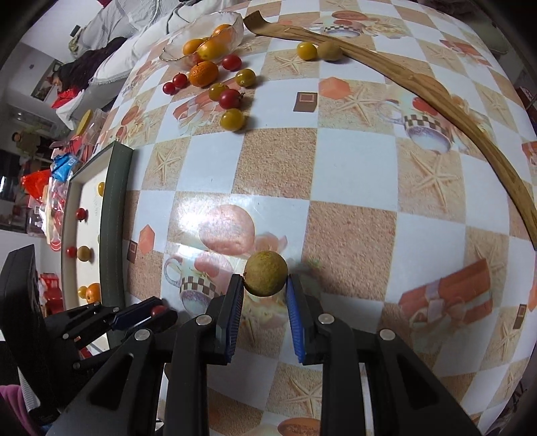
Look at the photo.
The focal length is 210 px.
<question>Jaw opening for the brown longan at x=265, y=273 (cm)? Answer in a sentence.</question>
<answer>I'd estimate 2.5cm.</answer>
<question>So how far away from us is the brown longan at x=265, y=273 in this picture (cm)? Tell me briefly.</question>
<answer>Estimated at 11.0cm.</answer>
